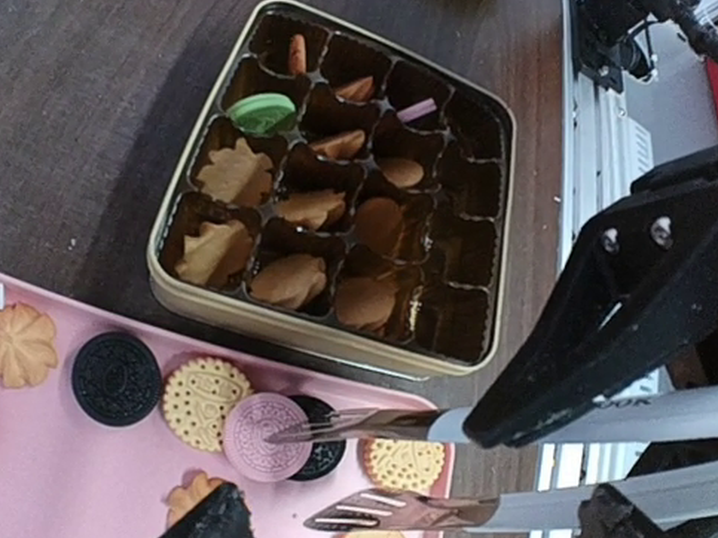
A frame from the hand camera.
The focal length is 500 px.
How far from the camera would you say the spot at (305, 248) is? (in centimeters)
25.3cm
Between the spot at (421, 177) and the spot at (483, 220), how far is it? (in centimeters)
4.5cm
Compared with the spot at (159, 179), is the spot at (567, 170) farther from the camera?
Yep
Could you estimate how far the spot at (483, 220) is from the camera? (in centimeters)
28.4cm
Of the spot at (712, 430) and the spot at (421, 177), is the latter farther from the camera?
Yep
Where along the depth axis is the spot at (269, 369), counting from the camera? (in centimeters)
25.6cm
